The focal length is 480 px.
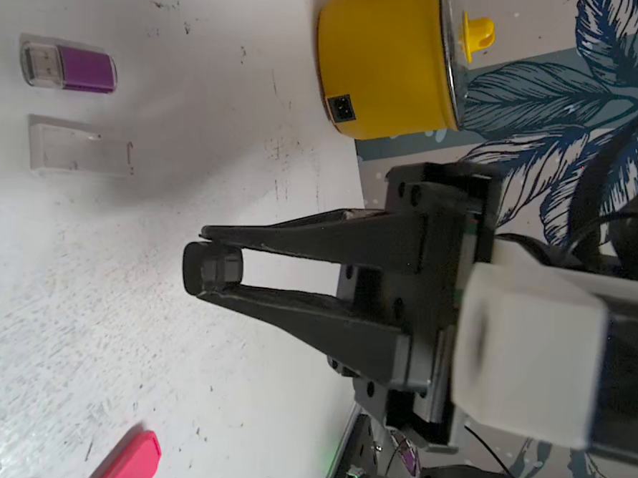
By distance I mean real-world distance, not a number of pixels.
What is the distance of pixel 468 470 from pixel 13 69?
17.81 inches

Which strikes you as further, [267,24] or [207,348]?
[267,24]

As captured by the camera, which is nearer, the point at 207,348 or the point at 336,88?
the point at 207,348

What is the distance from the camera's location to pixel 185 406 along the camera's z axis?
0.268m

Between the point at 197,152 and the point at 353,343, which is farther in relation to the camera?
the point at 197,152

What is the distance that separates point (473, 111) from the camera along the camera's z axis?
25.31 inches

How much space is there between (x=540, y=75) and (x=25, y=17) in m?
0.567

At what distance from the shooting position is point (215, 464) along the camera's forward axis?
29.5cm

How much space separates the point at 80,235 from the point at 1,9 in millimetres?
92

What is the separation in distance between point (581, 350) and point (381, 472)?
0.516 meters

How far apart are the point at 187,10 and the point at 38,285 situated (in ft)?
0.647

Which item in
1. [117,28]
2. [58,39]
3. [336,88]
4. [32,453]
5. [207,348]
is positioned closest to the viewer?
[32,453]

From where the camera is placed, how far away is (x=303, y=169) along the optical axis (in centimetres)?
46.8

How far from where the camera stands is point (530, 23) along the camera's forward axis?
595 mm

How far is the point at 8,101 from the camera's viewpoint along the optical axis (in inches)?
6.58

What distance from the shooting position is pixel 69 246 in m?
0.193

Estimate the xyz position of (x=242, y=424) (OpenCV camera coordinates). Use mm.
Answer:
(-54, 118, 329)

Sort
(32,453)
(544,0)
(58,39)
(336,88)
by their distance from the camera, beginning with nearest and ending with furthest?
(32,453) < (58,39) < (336,88) < (544,0)

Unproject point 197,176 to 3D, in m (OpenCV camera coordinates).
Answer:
(-0.077, -0.037, 0.293)

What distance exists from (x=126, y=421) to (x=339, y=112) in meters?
0.394

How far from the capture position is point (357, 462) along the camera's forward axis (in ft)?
1.713

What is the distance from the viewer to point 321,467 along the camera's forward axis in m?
0.458

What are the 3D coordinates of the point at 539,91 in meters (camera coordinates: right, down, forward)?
(0.236, -0.157, 0.614)
